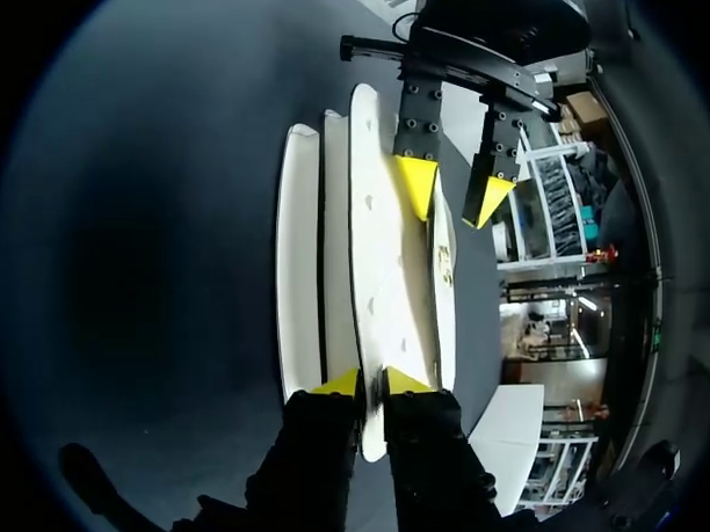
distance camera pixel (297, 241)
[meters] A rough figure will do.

0.14 m

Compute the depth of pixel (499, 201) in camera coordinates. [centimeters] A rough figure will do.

14 cm

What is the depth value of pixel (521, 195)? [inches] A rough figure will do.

84 in

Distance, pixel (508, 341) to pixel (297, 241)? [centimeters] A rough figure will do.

386 cm

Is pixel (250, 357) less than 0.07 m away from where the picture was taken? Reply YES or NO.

NO

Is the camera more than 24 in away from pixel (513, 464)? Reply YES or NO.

NO

